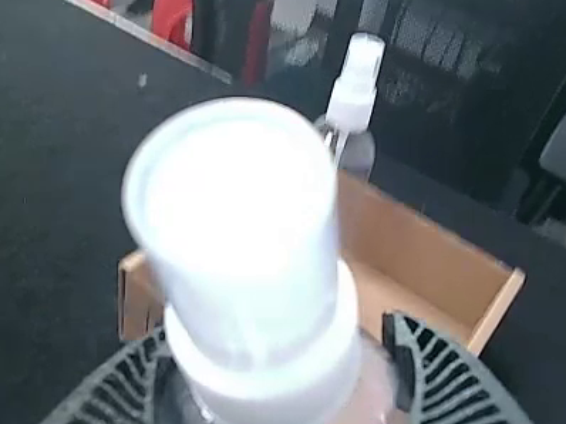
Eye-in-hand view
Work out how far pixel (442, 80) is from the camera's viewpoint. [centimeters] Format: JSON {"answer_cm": 64.7}
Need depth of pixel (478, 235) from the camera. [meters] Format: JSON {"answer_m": 0.426}
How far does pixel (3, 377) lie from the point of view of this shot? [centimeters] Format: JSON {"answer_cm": 29.8}
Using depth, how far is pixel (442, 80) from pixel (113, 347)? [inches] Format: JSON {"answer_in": 17.9}
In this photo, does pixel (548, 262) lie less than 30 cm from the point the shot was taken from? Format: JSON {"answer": false}
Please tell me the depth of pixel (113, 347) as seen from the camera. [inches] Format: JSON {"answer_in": 12.6}
